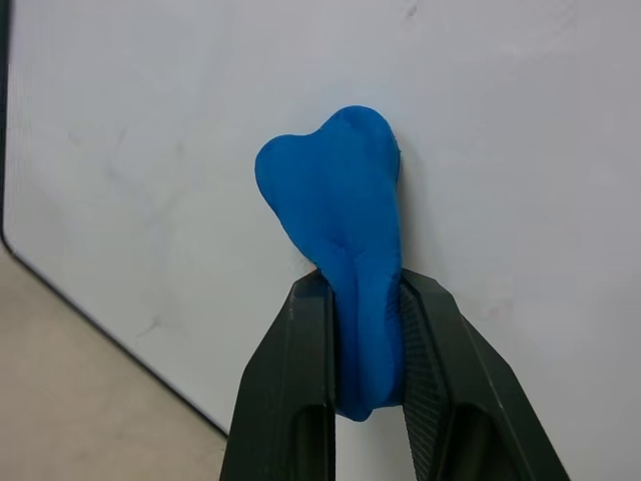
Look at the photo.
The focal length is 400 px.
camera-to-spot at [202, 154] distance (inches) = 4.8
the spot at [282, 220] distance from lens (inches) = 3.7
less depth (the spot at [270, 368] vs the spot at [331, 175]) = spot at [270, 368]
